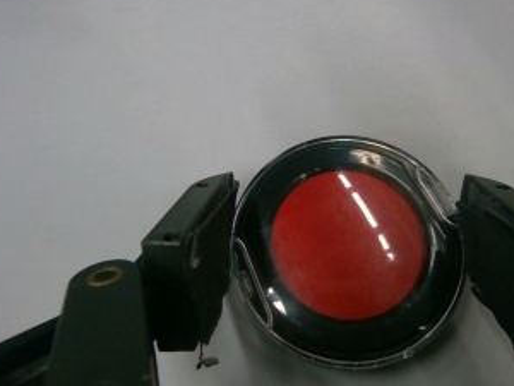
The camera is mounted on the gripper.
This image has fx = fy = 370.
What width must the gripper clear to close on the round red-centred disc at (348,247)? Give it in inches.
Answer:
About 1.4 inches across.
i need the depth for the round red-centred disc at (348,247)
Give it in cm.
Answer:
That's 8.4 centimeters.
